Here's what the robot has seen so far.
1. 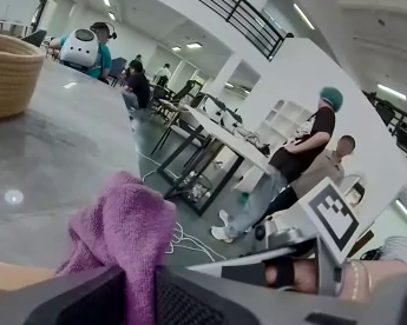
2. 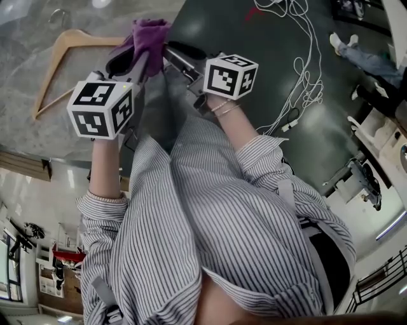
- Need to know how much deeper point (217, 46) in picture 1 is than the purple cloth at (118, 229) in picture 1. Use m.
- My estimate is 4.63 m.
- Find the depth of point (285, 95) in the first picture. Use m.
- About 3.94 m.
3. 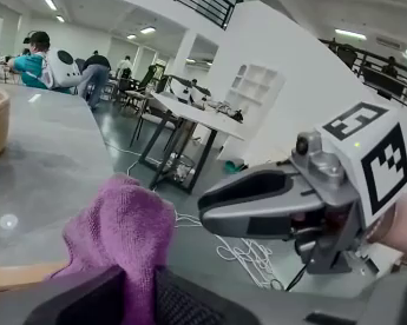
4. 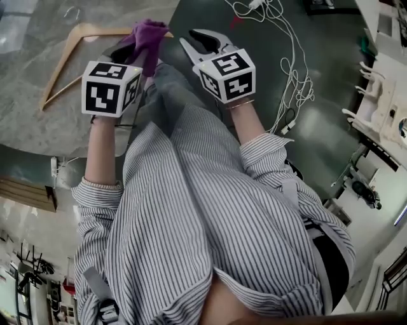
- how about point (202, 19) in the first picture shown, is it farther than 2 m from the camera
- Yep
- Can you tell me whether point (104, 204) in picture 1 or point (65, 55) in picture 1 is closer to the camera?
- That's point (104, 204) in picture 1.
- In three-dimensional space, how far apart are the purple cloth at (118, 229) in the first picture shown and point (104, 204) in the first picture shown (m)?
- I get 0.02 m.
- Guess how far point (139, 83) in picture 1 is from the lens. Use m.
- I'd say 2.62 m.
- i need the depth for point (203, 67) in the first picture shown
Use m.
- Approximately 5.57 m.
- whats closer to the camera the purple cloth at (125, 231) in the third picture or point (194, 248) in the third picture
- The purple cloth at (125, 231) in the third picture is closer to the camera.
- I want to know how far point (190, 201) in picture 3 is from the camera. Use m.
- It's 1.82 m away.
